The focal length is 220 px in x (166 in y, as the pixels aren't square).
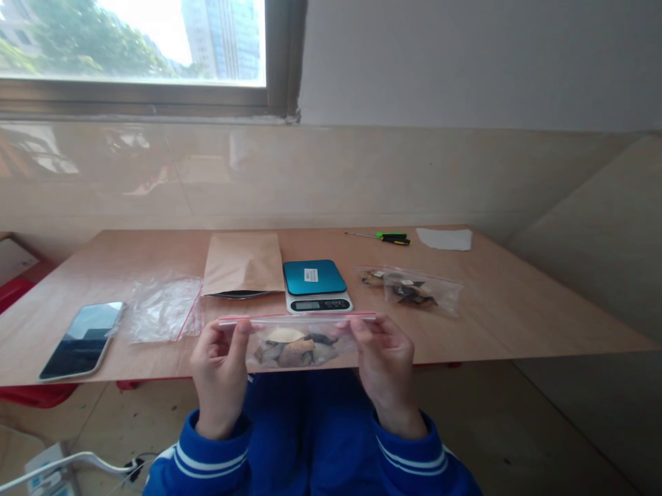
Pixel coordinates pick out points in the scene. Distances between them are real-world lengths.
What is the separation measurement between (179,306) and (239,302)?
120mm

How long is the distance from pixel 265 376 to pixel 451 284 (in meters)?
0.470

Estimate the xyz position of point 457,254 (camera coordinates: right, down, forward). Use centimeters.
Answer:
(34.9, 2.7, 72.4)

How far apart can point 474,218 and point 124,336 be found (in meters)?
1.055

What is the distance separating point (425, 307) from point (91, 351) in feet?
2.021

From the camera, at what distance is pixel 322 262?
1.822 ft

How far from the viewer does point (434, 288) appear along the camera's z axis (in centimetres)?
53.0

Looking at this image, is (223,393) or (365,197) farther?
(365,197)

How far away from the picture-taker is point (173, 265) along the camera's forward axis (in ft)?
1.590

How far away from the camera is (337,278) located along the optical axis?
513 millimetres

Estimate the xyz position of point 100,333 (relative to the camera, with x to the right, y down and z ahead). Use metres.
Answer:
(-0.398, 0.201, 0.306)

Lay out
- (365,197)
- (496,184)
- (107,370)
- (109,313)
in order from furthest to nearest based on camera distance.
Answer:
1. (496,184)
2. (365,197)
3. (109,313)
4. (107,370)

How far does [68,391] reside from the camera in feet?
1.943

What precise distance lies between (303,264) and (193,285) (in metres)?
0.262

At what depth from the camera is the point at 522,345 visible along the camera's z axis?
47.8 centimetres

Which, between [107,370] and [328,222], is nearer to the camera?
[107,370]

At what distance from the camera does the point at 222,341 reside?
0.220 m

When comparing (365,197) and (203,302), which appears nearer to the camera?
(203,302)

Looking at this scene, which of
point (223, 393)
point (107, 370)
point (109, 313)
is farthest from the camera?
point (109, 313)

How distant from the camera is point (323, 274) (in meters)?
0.517

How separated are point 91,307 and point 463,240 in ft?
3.282

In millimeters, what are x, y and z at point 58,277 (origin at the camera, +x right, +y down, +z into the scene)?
(-631, 92, 392)

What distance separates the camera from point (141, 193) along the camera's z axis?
1.841 feet
